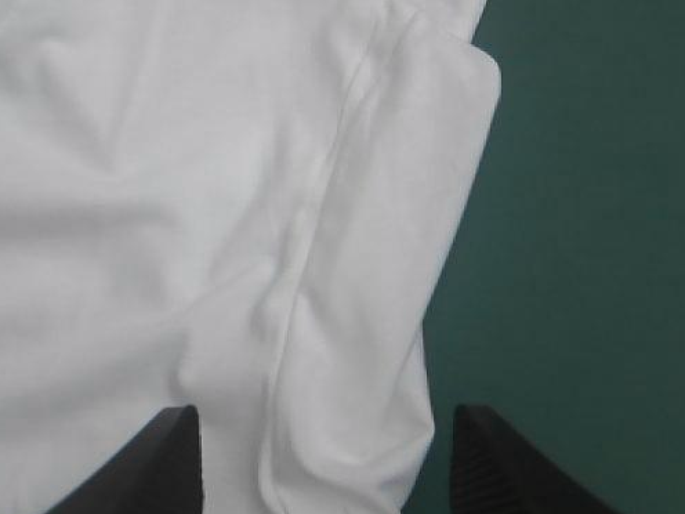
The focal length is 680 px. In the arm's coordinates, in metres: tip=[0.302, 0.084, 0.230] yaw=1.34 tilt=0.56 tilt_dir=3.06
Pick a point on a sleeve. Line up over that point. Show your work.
Sleeve: pixel (350, 438)
Where the gripper would land: (347, 432)
Offset right in the image ≈ 0.001 m
Offset up in the image ≈ -0.003 m
Image right, in the arm's axes = (cos(yaw), sin(yaw)) = (cos(1.34), sin(1.34)) = (0.229, 0.973)
Image up, in the arm's axes = (-sin(yaw), cos(yaw)) = (-0.973, 0.229)
Move = offset right * image right + offset up * image up = 0.001 * (0.229, 0.973) + (-0.003) * (-0.973, 0.229) = (0.003, 0.000) m
Goal = tip + move = (0.302, 0.084) + (0.003, 0.000) = (0.305, 0.084) m
Distance to move = sqrt(0.003^2 + 0.000^2) = 0.003 m
Lined up to begin with (within 0.02 m)? 0.003 < 0.02, so yes
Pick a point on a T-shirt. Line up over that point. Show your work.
T-shirt: pixel (163, 191)
Where the gripper would land: (347, 432)
Offset right in the image ≈ -0.079 m
Offset up in the image ≈ 0.096 m
Image right, in the arm's axes = (cos(yaw), sin(yaw)) = (cos(1.34), sin(1.34)) = (0.229, 0.973)
Image up, in the arm's axes = (-sin(yaw), cos(yaw)) = (-0.973, 0.229)
Move = offset right * image right + offset up * image up = -0.079 * (0.229, 0.973) + 0.096 * (-0.973, 0.229) = (-0.111, -0.055) m
Goal = tip + move = (0.302, 0.084) + (-0.111, -0.055) = (0.191, 0.029) m
Distance to move = sqrt((-0.111)^2 + (-0.055)^2) = 0.124 m
Lined up to begin with (within 0.02 m)? 0.124 >= 0.02, so no
